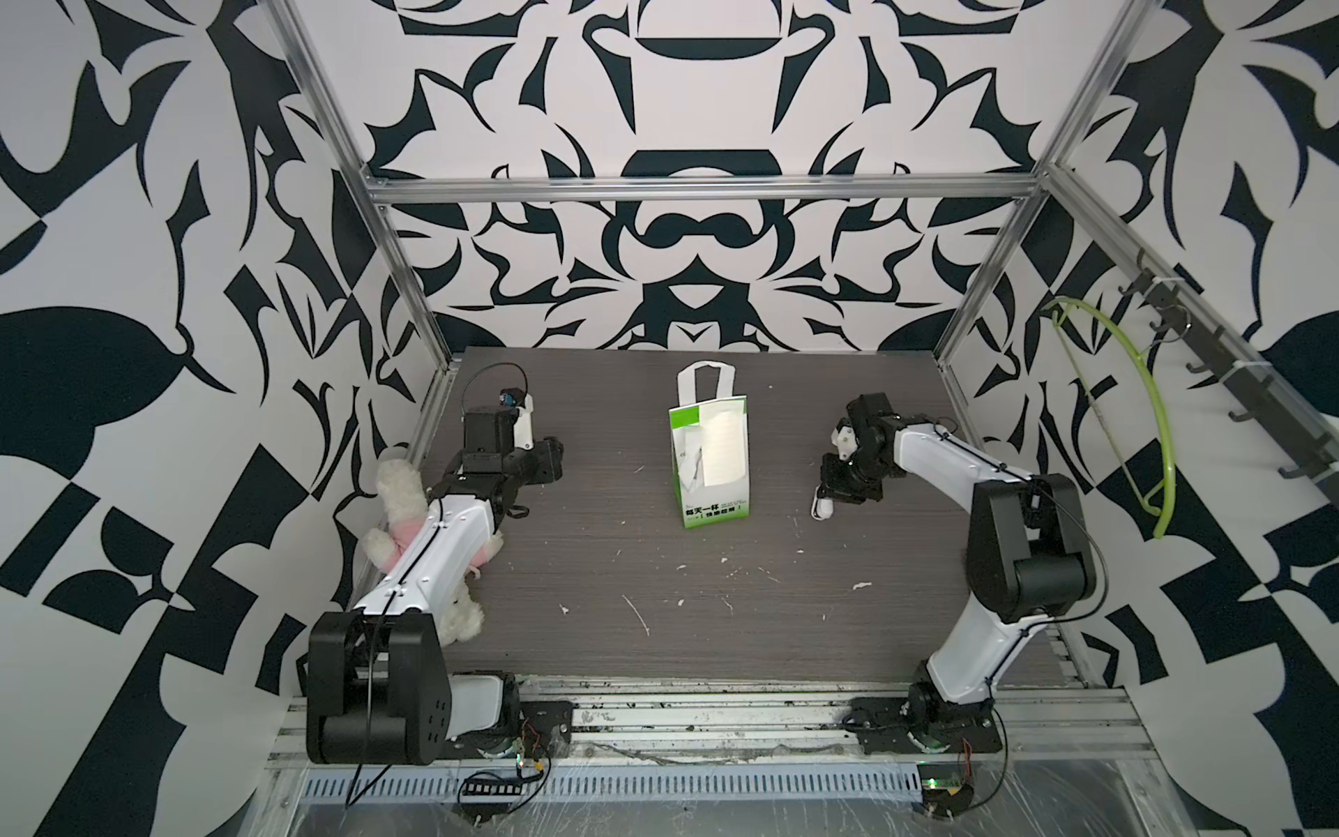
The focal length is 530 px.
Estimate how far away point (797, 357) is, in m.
1.259
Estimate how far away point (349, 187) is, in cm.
92.4
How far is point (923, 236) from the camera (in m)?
1.049
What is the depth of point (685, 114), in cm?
86.6
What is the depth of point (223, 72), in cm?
66.8
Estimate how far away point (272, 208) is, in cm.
74.4
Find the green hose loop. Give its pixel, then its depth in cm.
(1056, 302), 90.9 cm
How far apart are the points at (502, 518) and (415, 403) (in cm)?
63.5
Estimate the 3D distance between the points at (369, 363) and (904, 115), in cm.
104.1
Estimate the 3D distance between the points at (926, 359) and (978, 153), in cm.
47.4
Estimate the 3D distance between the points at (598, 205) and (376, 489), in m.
0.637
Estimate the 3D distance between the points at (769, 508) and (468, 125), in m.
0.838
